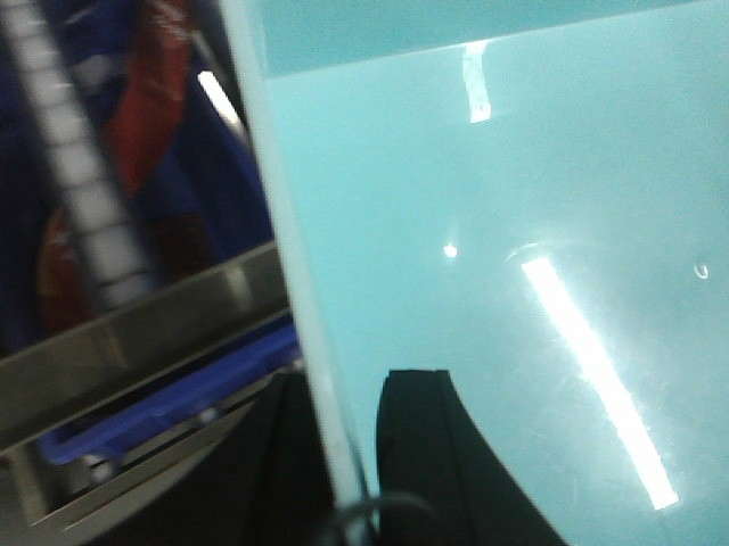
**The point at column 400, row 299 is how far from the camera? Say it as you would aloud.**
twenty centimetres

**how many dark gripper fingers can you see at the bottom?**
there are two.

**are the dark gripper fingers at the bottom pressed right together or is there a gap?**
there's a gap, with the edge of the teal thing running between them.

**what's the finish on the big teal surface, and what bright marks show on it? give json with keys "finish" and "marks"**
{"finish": "glossy", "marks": "white light reflections"}

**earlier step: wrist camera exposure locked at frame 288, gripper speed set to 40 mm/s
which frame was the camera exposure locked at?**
it was locked at frame 288.

